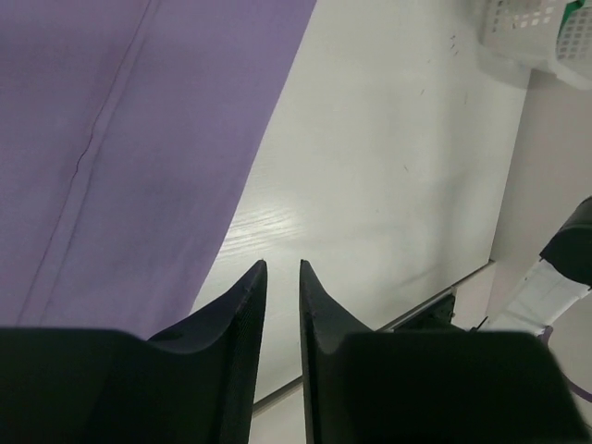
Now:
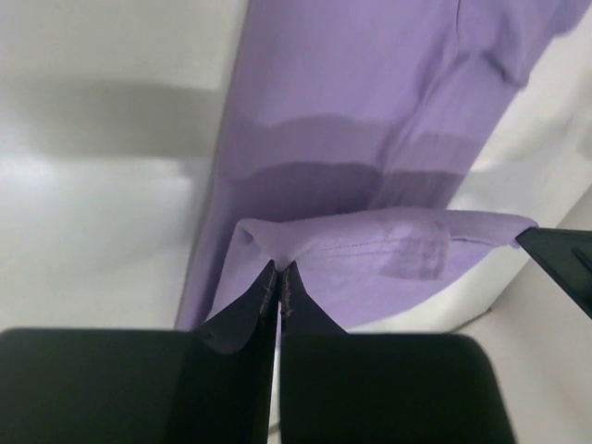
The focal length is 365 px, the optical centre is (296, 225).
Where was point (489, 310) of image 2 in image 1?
[491, 260]
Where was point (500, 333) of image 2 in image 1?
[512, 280]
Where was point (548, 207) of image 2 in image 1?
[488, 132]
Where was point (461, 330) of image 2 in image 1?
[469, 282]
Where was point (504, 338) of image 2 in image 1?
[517, 283]
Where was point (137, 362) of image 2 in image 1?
on the gripper
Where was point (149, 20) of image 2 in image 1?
out of view
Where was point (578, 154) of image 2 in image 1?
[484, 73]
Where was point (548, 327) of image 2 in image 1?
hidden
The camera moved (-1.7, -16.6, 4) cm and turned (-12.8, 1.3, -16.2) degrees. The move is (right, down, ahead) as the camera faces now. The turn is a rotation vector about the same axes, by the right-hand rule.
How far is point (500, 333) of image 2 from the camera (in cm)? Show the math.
Match in image 1: (512, 280)
Lens distortion: small
Without the rotation = (512, 280) rotated by (12.8, -1.3, 16.2) degrees = (484, 254)
Shift in y = 254 - 333 = -79 px
Pixels from centre = 254 - 225 = 29 px
Depth = (focal length * move down - pixels from centre * move ahead) / shift = (365 * (-16.6) - 29 * 4) / (-79) = (-6059 - 116) / (-79) = -6175 / (-79) = 78.2 cm
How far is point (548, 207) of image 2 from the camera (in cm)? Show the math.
Match in image 1: (488, 132)
Lens distortion: small
Without the rotation = (488, 132) rotated by (12.8, -1.3, 16.2) degrees = (521, 103)
Shift in y = 103 - 207 = -104 px
Pixels from centre = 103 - 225 = -122 px
Depth = (focal length * move down - pixels from centre * move ahead) / shift = (365 * (-16.6) - (-122) * 4) / (-104) = (-6059 - (-488)) / (-104) = -5571 / (-104) = 53.6 cm
